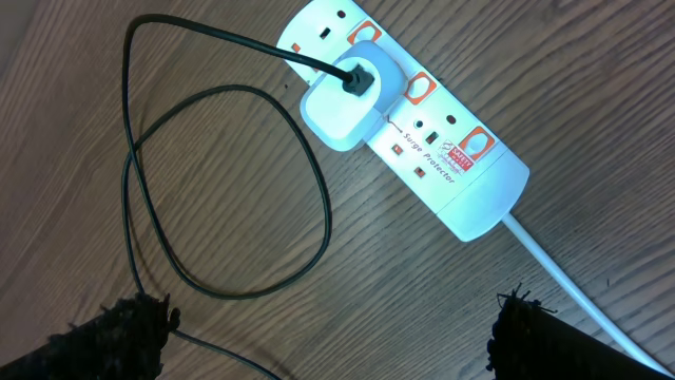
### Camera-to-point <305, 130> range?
It's roughly 11.4 inches from the lens.

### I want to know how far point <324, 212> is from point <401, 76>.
About 5.1 inches apart.

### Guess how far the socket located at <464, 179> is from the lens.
The depth is 9.1 inches.

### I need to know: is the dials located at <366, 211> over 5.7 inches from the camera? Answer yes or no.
The camera can't see the dials from here.

